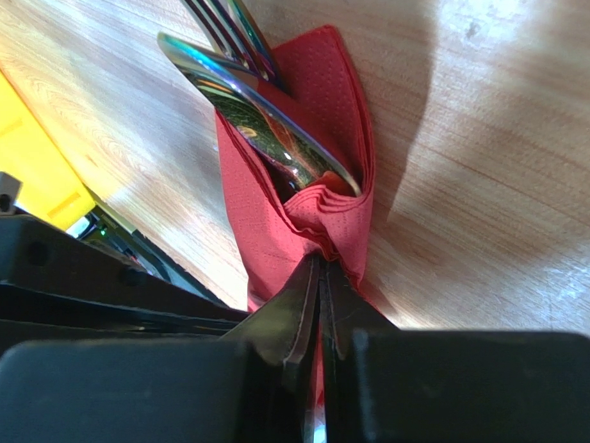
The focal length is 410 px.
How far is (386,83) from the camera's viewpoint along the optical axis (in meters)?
0.08

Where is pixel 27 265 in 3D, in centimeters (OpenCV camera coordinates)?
(-7.8, 1.3, 12.5)

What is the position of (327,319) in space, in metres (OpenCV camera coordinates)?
(0.007, 0.021, 0.089)

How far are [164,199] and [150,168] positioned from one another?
35 millimetres

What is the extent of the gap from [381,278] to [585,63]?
92mm

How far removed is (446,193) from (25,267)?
0.390 feet

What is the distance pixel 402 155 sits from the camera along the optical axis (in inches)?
3.43

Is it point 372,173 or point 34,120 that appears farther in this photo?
point 34,120

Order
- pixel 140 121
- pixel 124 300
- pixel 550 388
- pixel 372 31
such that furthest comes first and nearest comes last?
pixel 140 121 > pixel 124 300 > pixel 372 31 > pixel 550 388

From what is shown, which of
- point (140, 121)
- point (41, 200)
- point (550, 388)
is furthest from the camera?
point (41, 200)

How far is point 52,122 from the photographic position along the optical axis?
14.19 inches

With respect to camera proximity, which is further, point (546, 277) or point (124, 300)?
point (124, 300)

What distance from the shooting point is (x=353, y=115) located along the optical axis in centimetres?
8.4

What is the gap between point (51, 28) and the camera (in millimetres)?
192

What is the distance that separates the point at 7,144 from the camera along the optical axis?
1.292 feet

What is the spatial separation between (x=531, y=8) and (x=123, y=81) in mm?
162

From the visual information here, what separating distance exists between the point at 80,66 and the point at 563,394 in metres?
0.23

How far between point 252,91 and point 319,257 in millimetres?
61

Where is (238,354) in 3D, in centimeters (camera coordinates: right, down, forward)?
(-0.5, 1.1, 3.5)

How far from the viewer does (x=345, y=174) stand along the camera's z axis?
0.310ft

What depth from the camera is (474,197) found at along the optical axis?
81 millimetres

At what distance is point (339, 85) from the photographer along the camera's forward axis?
8.2 cm

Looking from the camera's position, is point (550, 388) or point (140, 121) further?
point (140, 121)
